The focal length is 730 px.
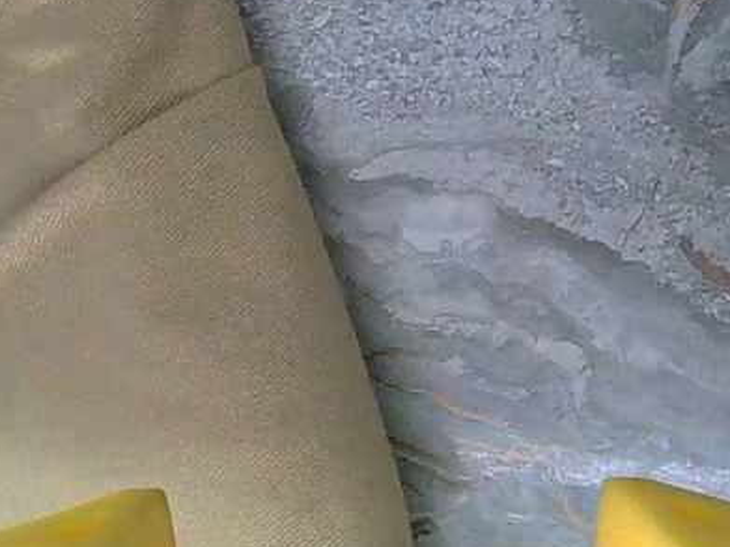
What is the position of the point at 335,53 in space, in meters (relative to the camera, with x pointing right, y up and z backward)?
(-0.007, 0.055, -0.179)

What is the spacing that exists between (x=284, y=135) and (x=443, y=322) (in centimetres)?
6.4

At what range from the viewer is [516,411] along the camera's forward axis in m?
0.186

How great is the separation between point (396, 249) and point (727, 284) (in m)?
0.077

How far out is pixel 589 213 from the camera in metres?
0.166

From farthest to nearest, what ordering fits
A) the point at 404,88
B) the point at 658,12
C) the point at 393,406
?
the point at 393,406 > the point at 404,88 > the point at 658,12

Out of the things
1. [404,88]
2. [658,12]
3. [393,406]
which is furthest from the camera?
[393,406]

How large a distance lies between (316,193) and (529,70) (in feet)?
0.206

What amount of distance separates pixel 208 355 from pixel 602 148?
0.346 feet

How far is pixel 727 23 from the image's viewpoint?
0.474 ft

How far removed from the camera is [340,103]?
0.182m

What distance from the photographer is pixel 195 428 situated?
187 mm

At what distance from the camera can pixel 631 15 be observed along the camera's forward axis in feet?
0.495

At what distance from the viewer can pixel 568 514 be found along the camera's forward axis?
188mm

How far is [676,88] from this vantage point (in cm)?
15.2

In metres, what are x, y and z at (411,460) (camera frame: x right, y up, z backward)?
(0.013, -0.051, -0.203)

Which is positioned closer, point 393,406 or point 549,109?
point 549,109

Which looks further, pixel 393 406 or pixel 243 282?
pixel 393 406

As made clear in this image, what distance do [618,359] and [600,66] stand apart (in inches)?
2.68

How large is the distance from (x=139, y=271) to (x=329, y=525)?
0.078 meters

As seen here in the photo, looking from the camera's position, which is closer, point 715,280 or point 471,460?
point 715,280

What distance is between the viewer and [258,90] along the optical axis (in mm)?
175

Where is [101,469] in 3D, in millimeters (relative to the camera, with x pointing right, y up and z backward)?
(-73, -54, -204)
